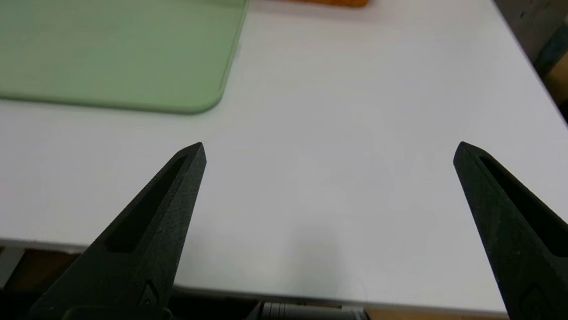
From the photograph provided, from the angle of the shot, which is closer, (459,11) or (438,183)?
(438,183)

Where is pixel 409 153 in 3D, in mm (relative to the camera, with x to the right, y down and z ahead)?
(130, -7, 331)

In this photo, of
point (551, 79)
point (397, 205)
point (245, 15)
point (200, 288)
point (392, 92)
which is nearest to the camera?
point (200, 288)

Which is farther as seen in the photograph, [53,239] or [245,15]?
[245,15]

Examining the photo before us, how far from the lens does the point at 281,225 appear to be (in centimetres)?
27.6

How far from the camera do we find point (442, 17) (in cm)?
50.6

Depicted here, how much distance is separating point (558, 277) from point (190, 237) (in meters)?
0.24

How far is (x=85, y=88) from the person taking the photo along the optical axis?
0.36 m

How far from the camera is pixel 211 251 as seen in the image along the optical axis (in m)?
0.26

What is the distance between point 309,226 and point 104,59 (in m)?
0.31

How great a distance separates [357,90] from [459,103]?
0.12m

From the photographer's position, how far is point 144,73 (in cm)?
38.3

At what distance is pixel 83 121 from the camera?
0.34 meters

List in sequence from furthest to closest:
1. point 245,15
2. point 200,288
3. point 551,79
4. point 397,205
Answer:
point 551,79, point 245,15, point 397,205, point 200,288

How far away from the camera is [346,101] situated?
373 mm

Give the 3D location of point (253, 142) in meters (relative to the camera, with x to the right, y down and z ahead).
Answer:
(-0.030, -0.017, 0.330)

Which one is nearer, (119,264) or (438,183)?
(119,264)

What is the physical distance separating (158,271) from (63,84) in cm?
36.9

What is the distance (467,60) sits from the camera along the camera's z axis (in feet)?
1.44

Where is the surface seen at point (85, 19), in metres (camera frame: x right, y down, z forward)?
(-0.258, -0.183, 0.441)

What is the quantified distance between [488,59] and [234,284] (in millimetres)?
444

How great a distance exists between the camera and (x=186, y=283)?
24.5 cm

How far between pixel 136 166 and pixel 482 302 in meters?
0.32
